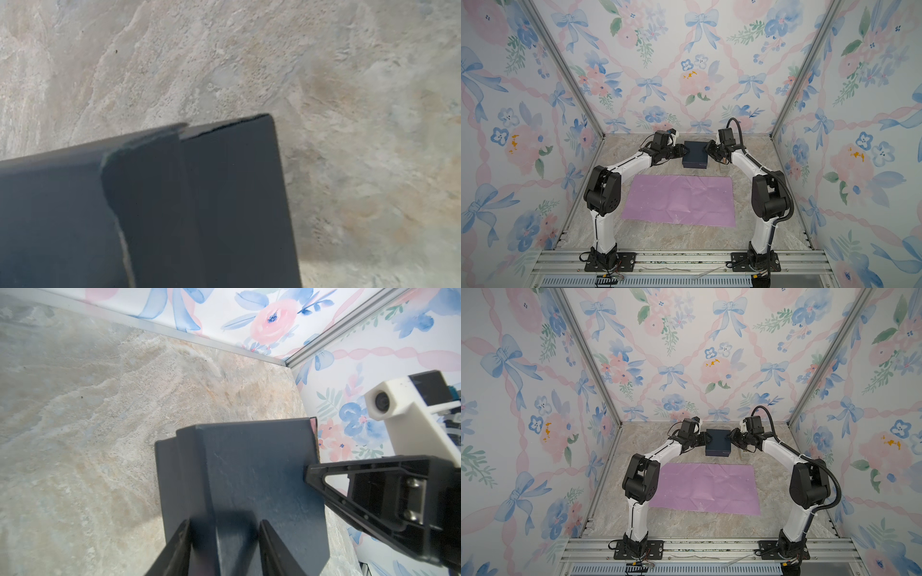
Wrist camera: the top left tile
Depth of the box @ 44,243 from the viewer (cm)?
about 8.6 centimetres
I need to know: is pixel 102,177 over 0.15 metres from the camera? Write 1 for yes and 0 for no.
0
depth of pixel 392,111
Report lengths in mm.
about 207 millimetres
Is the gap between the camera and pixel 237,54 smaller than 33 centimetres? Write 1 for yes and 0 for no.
1
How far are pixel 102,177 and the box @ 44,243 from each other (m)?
about 0.029 metres
